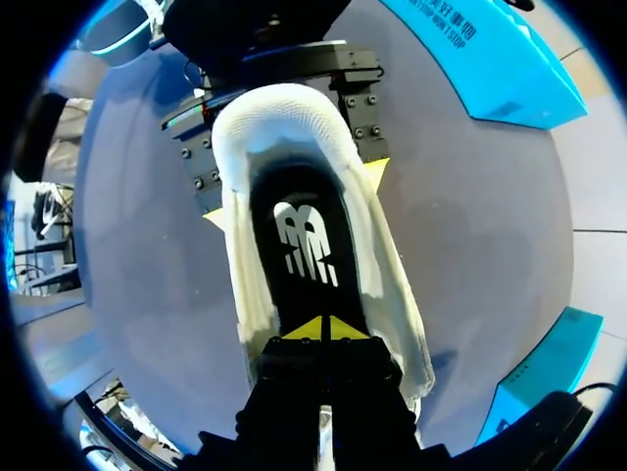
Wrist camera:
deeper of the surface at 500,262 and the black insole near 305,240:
The surface at 500,262
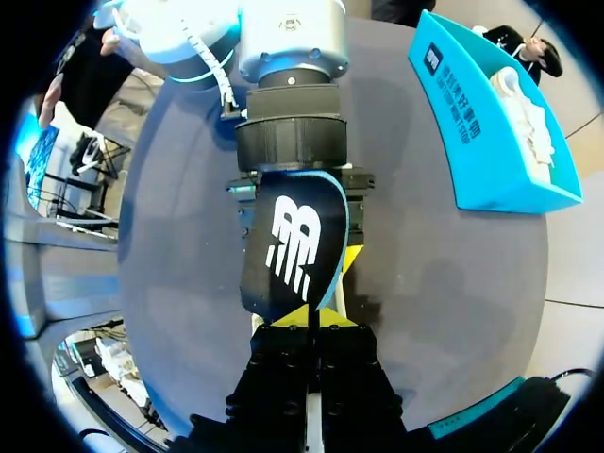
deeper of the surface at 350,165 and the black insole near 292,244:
The surface at 350,165
